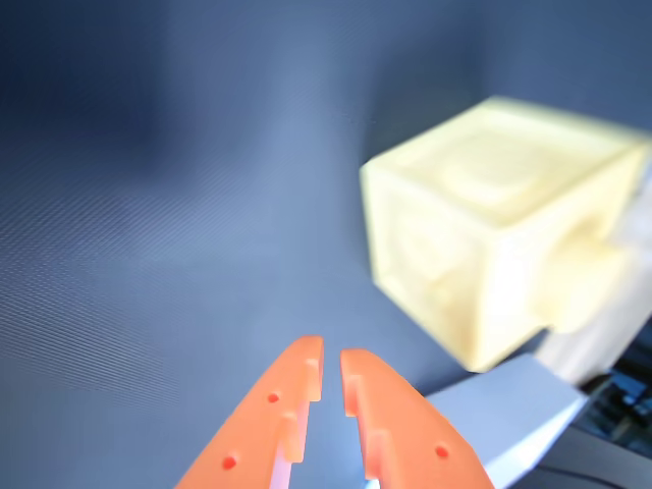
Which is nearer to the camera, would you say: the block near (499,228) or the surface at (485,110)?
That's the block near (499,228).

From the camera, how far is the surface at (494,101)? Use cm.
It's about 21.0 cm away.

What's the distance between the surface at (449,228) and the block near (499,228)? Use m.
About 0.022 m, straight-line.

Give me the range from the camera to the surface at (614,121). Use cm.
Maybe 29.2 cm.

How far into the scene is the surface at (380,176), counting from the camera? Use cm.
I'd estimate 17.5 cm.

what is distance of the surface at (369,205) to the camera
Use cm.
19.5 cm.

